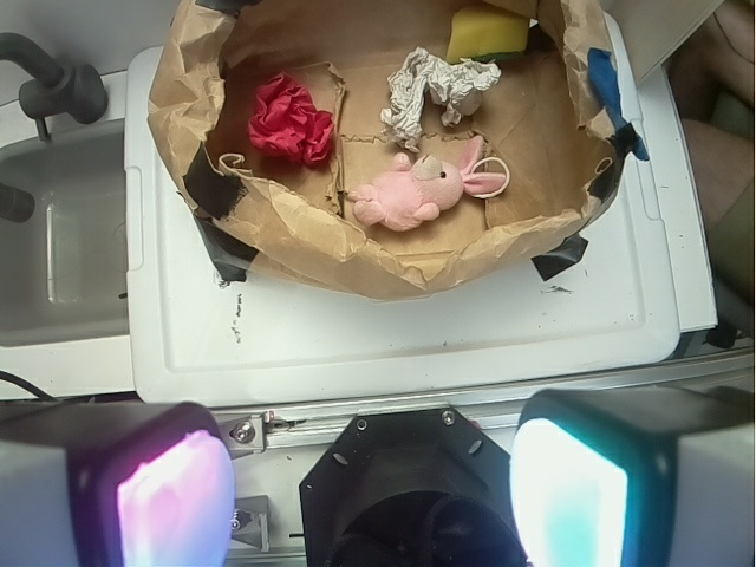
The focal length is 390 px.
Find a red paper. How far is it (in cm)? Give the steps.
Pixel: (291, 119)
Edges: (255, 109), (335, 130)
Size in the image = √((335 - 255)² + (130 - 109)²) = 83 px
Physical size ≈ 5.5 cm
Depth = focal length · physical size / size in the image = 390 · 5.5 / 83 = 25.8 cm
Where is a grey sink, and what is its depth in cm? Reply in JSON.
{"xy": [59, 254], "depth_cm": 34.3}
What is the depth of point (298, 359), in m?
0.287
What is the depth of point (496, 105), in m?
0.292
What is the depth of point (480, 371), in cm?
28.1
